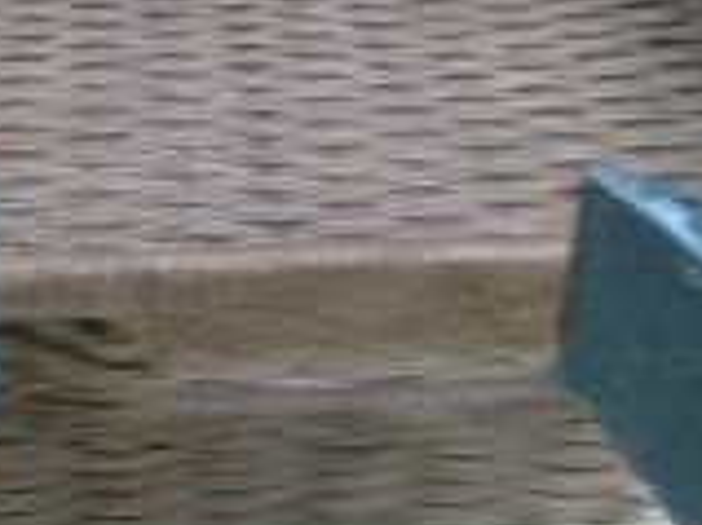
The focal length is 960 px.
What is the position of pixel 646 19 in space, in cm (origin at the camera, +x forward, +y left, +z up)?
(36.4, -10.6, 9.0)

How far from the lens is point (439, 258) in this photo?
0.159 metres

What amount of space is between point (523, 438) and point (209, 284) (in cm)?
9.1

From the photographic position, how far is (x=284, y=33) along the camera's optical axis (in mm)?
340

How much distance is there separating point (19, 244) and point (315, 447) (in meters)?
0.117

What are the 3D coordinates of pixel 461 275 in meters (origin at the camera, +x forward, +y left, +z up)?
(0.162, -0.017, -0.002)

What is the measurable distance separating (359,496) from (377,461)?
15 millimetres

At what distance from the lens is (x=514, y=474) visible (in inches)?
8.98

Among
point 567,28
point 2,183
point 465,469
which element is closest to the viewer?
point 465,469

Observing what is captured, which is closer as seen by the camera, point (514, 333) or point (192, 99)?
point (514, 333)

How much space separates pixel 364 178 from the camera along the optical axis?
0.302 meters

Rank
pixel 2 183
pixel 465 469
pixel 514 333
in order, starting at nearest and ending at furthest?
pixel 514 333
pixel 465 469
pixel 2 183

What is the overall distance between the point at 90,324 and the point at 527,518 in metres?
0.129

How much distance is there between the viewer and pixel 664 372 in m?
0.092

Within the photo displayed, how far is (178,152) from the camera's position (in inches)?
11.76

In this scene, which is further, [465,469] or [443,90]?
[443,90]

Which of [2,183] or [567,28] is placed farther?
[567,28]

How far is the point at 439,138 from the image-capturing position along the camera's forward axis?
316 mm

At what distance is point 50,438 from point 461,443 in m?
0.087

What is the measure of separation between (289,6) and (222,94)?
0.177ft

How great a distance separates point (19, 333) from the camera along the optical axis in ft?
0.524

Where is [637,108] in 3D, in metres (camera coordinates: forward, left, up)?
(0.337, -0.094, 0.053)

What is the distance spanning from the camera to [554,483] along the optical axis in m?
0.233
